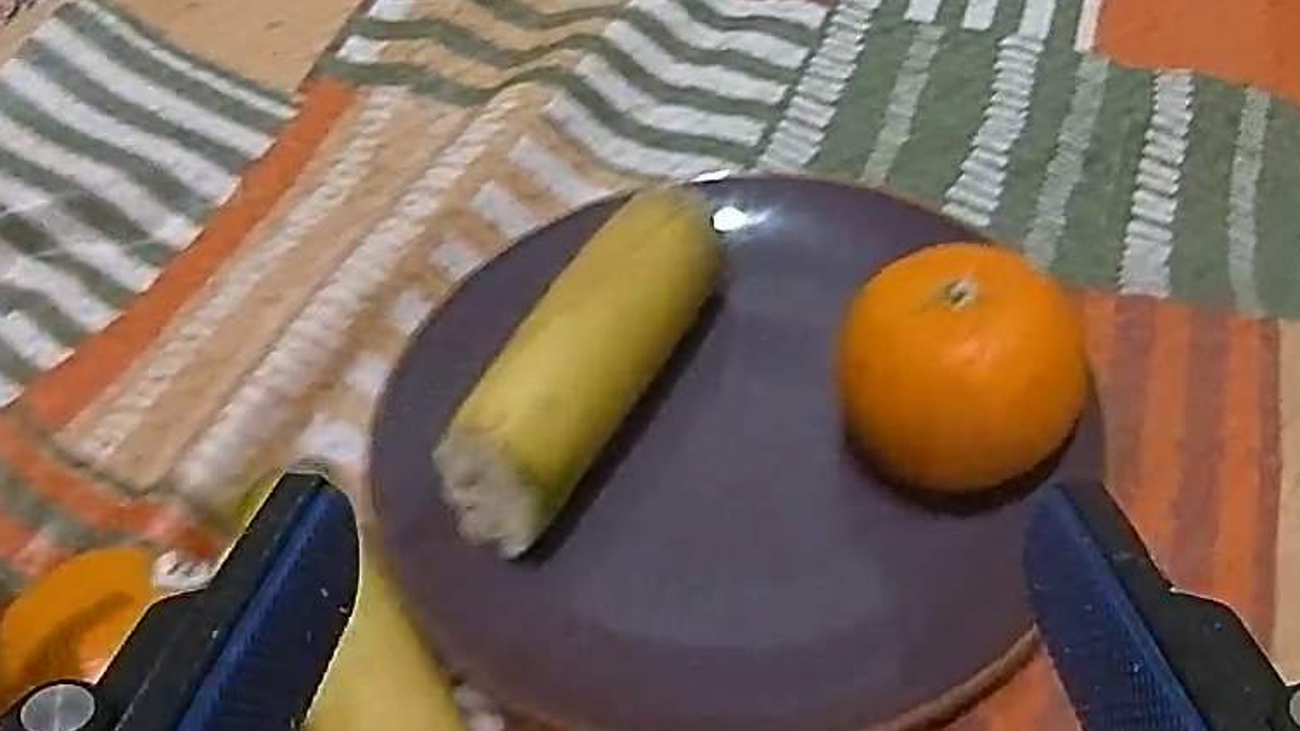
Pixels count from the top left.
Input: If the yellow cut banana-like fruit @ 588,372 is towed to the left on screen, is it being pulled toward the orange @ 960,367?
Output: No
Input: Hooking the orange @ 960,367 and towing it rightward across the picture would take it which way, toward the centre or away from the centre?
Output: Away from the centre
